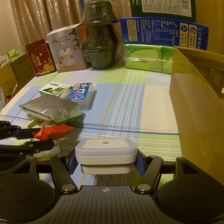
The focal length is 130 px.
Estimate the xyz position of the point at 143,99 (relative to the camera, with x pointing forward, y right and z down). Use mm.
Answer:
(298, 75, -31)

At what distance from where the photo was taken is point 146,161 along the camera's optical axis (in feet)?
0.302

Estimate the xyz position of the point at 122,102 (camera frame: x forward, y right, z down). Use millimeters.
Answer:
(298, 24, -23)

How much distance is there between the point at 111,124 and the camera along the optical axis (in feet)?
0.823

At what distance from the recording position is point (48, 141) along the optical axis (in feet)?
0.578

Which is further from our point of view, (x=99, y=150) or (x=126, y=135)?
(x=126, y=135)

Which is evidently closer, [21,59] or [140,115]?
[140,115]

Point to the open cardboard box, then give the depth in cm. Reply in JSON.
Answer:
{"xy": [210, 107], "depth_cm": 10.0}

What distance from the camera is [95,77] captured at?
40.6 cm

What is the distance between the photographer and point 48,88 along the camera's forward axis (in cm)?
34.1

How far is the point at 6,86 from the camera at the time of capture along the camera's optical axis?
856mm

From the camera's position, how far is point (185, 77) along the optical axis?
172 millimetres

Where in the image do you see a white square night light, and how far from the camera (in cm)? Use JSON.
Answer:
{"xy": [105, 155], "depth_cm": 9.8}

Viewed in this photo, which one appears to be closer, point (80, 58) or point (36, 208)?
point (36, 208)

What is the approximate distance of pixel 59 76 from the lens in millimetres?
459

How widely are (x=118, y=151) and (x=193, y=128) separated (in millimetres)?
112

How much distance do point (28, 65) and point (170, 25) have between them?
122.4 cm

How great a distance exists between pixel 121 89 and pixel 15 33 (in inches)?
76.48

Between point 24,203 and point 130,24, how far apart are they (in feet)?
1.402
